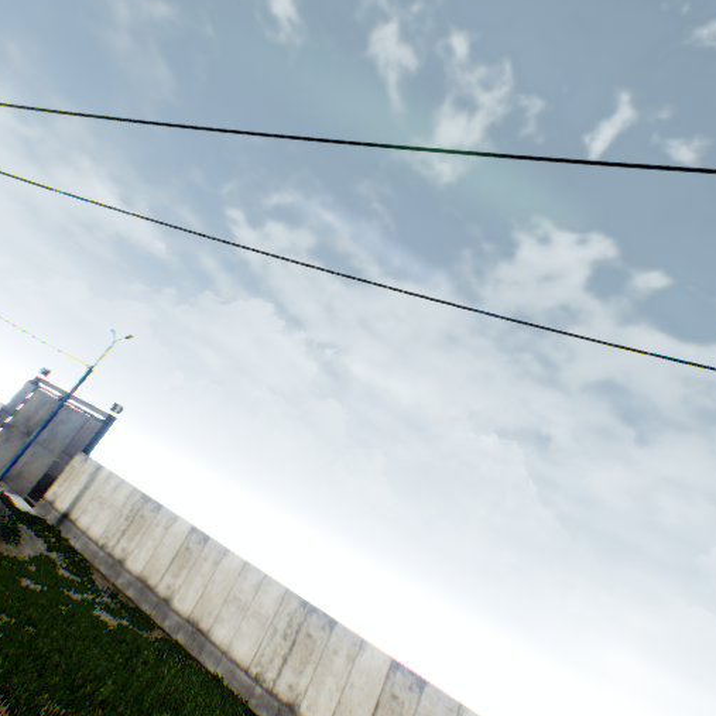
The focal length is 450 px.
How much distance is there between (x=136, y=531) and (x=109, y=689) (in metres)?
11.2

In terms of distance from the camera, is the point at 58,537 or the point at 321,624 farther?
the point at 58,537

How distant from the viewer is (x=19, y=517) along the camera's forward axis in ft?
73.8

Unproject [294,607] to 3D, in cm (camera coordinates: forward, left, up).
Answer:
(1830, 238, -947)

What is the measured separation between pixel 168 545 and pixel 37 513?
32.8ft

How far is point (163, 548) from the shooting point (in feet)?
72.7

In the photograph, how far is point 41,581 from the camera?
18.2 m

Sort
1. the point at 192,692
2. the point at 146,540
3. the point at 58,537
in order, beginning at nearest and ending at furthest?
the point at 192,692, the point at 146,540, the point at 58,537

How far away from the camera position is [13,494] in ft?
90.6

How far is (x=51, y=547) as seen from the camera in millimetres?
22571

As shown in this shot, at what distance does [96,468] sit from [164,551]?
8082 millimetres

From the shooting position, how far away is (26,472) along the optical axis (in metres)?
29.3

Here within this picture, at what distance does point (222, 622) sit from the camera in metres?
19.2

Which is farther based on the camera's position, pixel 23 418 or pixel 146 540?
pixel 23 418

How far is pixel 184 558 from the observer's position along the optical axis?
21.4 meters

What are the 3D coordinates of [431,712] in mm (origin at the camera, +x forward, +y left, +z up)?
(14921, -2331, -10917)

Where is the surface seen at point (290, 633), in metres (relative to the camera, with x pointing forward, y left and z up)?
(17.87, 2.47, -10.15)

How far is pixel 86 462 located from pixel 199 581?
38.9 feet

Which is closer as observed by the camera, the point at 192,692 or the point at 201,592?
the point at 192,692

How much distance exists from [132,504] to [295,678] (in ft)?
41.0

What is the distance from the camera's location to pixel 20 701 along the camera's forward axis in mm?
11085

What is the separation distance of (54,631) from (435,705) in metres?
11.8

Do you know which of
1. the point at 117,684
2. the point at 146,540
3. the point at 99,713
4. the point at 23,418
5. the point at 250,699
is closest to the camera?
the point at 99,713
